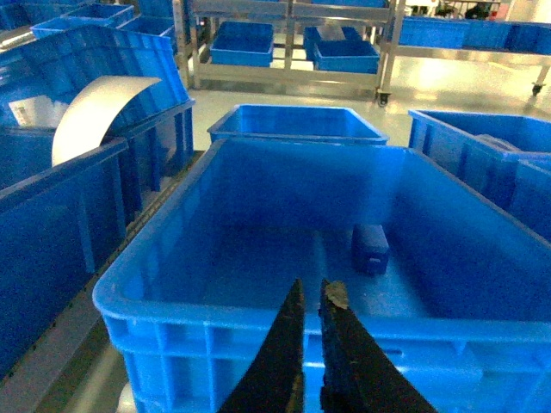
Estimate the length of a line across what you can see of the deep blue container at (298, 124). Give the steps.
Actual size ≈ 31.9 cm
Endpoints: (216, 123), (372, 125)
Size in the image = √((372 − 216)² + (125 − 123)²) = 156 px
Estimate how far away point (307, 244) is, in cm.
56.4
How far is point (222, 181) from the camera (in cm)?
52.0
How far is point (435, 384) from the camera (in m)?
0.180
